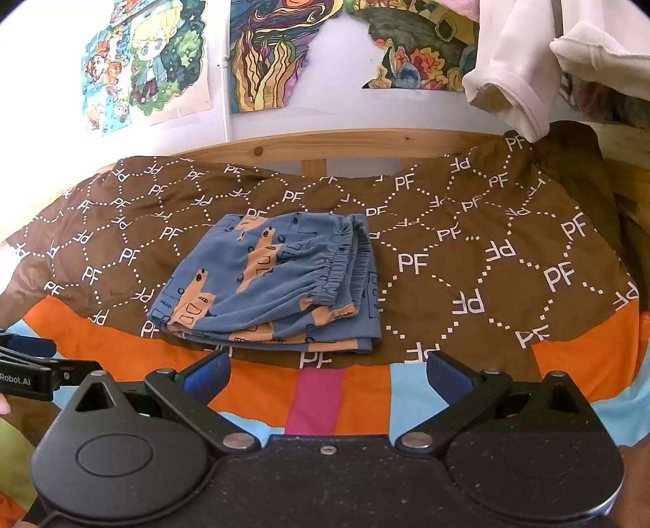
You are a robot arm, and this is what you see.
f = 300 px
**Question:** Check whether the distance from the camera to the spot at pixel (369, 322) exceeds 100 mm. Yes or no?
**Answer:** Yes

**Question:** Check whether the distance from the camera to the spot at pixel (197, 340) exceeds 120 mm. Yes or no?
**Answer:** Yes

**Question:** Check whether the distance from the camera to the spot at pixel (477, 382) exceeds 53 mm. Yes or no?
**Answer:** Yes

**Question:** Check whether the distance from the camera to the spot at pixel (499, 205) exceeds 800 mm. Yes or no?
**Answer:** No

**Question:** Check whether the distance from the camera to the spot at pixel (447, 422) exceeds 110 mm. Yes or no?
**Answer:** No

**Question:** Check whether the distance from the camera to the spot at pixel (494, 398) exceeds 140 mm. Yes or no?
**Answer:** No

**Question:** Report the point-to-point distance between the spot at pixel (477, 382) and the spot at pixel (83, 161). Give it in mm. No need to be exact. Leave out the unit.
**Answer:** 1112

